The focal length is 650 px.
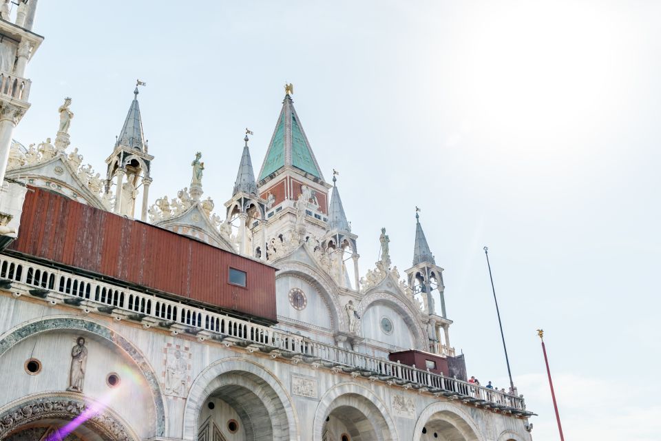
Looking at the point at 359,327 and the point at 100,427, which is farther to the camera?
the point at 359,327

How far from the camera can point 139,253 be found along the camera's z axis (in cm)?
2806

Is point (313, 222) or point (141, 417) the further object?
point (313, 222)

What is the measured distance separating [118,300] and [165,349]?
2.87m

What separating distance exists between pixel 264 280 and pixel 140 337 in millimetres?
8889

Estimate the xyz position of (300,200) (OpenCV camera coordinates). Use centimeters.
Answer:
(-202, -132, 4344)

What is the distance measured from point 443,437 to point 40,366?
24877 millimetres

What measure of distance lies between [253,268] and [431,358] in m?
14.3

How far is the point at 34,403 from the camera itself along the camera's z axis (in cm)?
2192

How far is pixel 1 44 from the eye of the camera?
78.8 feet

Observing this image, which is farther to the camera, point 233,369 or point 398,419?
point 398,419

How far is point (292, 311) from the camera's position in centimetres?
3794

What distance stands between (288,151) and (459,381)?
3310cm

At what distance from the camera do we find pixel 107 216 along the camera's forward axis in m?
27.6

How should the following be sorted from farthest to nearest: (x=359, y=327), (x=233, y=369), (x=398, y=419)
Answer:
(x=359, y=327), (x=398, y=419), (x=233, y=369)

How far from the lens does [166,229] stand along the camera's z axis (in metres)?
29.8

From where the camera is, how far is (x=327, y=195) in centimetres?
6719

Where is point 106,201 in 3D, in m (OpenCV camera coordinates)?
(-10.79, -0.91, 31.08)

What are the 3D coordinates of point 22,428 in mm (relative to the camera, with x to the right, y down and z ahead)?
(-10752, 7268, 22516)

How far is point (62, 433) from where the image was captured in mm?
23391

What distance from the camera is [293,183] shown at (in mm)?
63594

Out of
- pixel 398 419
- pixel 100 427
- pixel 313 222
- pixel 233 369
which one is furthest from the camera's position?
pixel 313 222

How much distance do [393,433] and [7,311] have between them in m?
19.9
